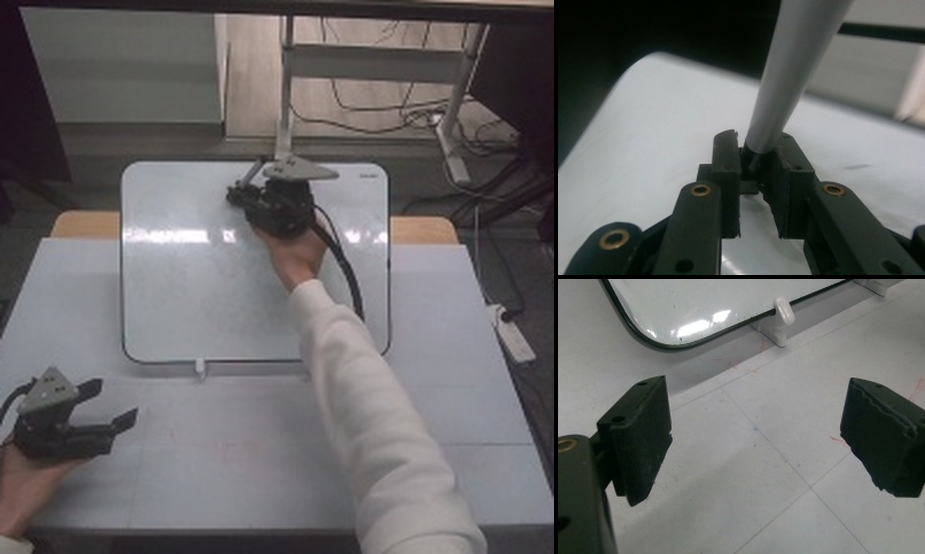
Let me know the depth of the surface at 877,76. Reply in plain English. Answer: Measured from the camera, the surface at 877,76 is 1397 mm away.
Tell me the distance between the camera and the board near 659,125. Reply in plain English. Answer: The board near 659,125 is at a depth of 170 mm.
How much extra depth does the surface at 823,127 have over the surface at 719,220? Reply in plain English. Answer: The surface at 823,127 sits deeper in the scene than the surface at 719,220, by 59 mm.
